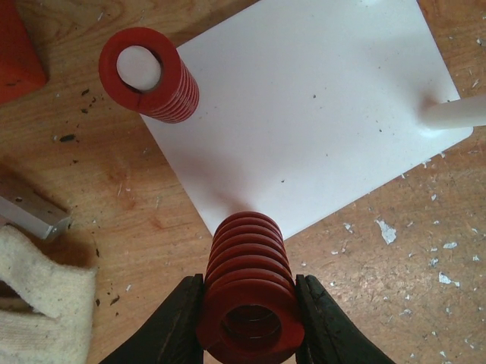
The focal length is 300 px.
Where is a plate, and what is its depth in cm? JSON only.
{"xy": [318, 114], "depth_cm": 16.2}
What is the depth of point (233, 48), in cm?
15.7
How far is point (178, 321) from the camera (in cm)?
6.5
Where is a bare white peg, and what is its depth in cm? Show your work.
Location: (456, 114)
Endpoints: (453, 101), (455, 128)
Apparent size = √((455 - 453)² + (128 - 101)²) = 27 px
Actual size ≈ 1.3 cm
Distance from the camera = focal length · actual size / apparent size = 300 · 1.3 / 27 = 14.4 cm
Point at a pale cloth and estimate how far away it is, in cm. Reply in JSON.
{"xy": [34, 296], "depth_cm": 15.4}
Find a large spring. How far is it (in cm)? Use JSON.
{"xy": [246, 296], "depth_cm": 8.0}
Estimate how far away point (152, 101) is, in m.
0.106
